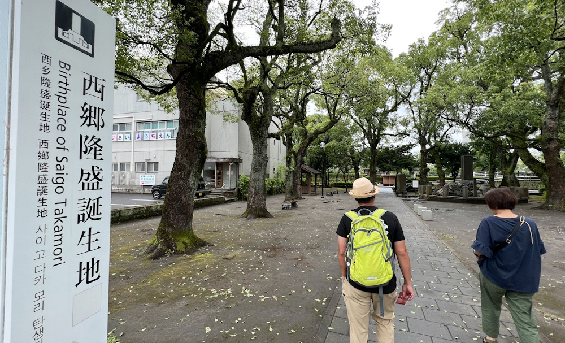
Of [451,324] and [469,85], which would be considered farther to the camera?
[469,85]

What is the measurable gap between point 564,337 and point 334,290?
2.73 m

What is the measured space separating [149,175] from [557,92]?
28897 mm

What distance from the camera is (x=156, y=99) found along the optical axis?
11.5 m

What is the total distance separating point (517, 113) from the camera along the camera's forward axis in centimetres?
1464

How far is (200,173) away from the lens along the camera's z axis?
257 inches

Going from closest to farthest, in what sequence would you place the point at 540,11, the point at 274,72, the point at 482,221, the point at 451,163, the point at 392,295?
the point at 392,295 → the point at 482,221 → the point at 540,11 → the point at 274,72 → the point at 451,163

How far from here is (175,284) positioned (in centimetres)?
440

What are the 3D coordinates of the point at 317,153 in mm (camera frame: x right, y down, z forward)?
(4903, -2510, 35062)

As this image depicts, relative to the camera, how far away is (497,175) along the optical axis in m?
37.5

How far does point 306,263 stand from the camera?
5543 mm

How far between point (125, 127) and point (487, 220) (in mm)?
28877

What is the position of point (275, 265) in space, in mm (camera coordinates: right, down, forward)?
(-150, 2005, 5367)

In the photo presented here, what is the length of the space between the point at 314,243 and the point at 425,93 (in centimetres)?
2303

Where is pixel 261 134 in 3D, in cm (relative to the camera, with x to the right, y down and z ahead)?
(-91, -162, 1111)

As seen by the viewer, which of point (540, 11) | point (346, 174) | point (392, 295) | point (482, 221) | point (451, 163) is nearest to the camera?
point (392, 295)

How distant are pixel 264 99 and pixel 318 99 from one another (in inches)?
391

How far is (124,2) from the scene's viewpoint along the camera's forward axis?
512 cm

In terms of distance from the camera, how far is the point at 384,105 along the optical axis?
22.9 meters

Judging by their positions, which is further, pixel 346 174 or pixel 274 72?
pixel 346 174

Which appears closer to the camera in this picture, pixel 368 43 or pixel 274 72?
pixel 368 43

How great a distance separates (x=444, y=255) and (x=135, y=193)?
2484 cm

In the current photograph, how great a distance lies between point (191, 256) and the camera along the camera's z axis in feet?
19.1
